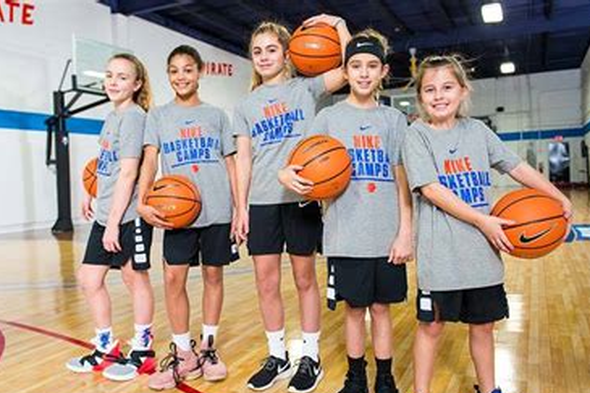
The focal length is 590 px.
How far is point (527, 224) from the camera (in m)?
1.755
